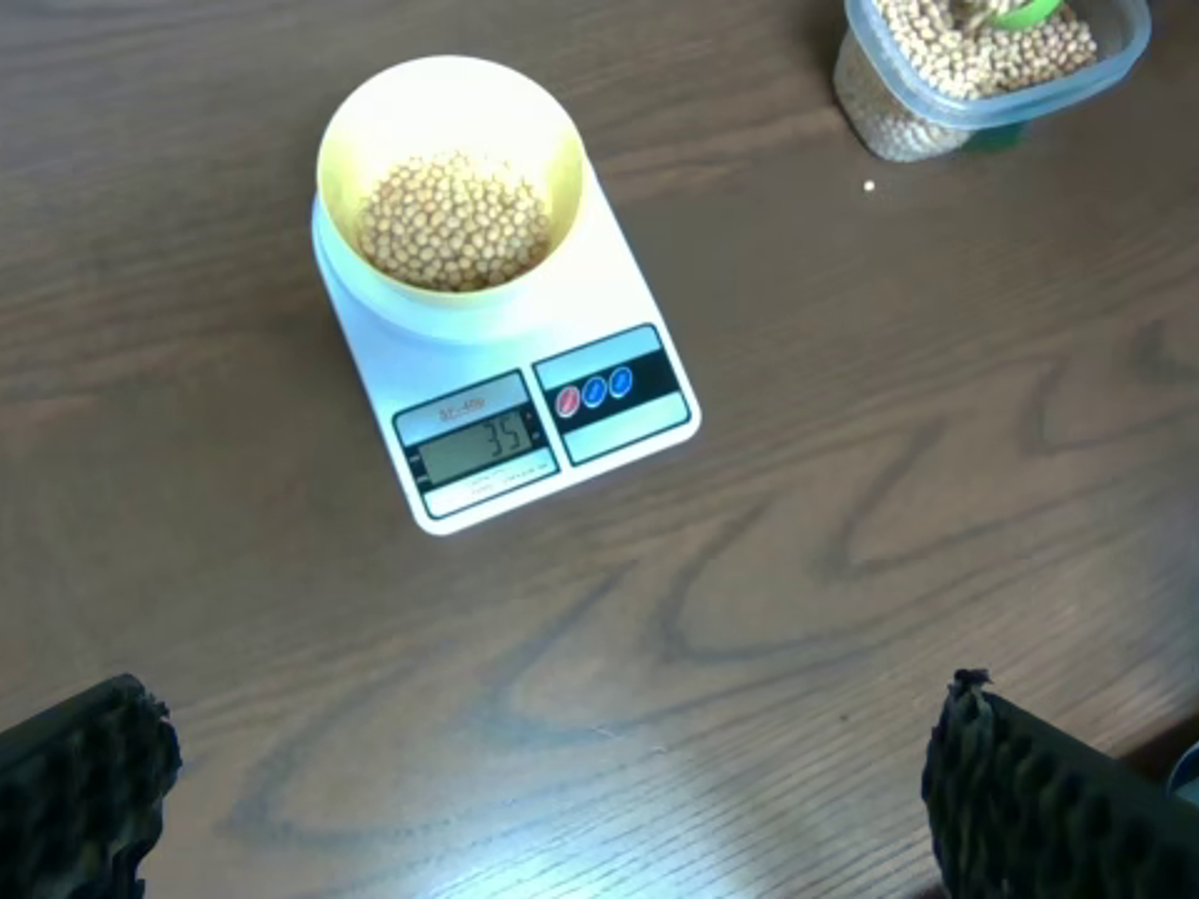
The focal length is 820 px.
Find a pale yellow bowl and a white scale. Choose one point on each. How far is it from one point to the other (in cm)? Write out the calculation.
Pale yellow bowl: at (448, 93), depth ≈ 37.7 cm
White scale: at (500, 463), depth ≈ 39.2 cm
Difference in the image plane ≈ 17.4 cm
Depth difference = 39.2 − 37.7 = 1.5 cm
Total distance = √(difference in the image plane² + depth difference²) = √(17.4² + 1.5²) = 17.5 cm
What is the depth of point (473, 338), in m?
0.384
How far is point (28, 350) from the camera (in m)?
0.398
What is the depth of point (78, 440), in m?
0.390
